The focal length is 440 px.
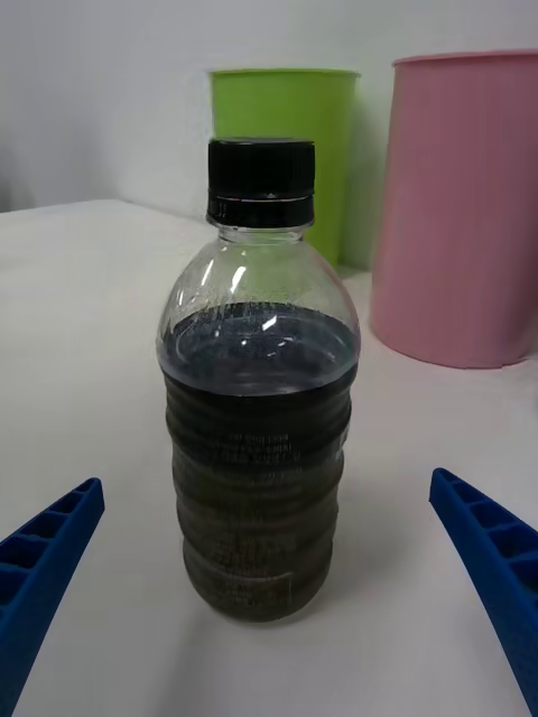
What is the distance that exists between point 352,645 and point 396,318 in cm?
26.8

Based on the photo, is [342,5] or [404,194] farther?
[342,5]

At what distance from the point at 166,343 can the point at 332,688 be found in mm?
143

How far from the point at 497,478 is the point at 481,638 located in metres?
0.102

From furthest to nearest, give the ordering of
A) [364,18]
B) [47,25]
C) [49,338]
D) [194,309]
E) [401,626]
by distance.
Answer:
1. [47,25]
2. [364,18]
3. [49,338]
4. [401,626]
5. [194,309]

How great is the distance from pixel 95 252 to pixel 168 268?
0.136 metres

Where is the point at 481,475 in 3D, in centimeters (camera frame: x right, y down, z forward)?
(12.9, 6.8, 26.0)

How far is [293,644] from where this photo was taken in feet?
0.581

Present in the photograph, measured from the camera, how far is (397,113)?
331mm

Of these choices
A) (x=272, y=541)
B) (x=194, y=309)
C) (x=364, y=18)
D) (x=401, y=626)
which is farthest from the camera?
(x=364, y=18)

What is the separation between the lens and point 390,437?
0.290m

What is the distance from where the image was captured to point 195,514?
0.528 feet

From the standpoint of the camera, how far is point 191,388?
0.425 feet

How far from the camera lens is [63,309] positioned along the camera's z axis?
1.521 ft

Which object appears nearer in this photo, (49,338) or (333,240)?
(49,338)

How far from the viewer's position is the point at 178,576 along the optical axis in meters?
0.203

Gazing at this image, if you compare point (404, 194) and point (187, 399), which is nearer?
point (187, 399)

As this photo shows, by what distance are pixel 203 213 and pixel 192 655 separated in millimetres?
735

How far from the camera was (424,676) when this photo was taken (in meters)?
0.167

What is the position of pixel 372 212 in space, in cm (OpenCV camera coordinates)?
(13.5, -18.7, 54.9)

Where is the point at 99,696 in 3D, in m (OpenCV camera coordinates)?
(-0.061, 0.124, 0.161)

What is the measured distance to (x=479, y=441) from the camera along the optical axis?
0.940 ft

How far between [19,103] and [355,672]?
1489 mm
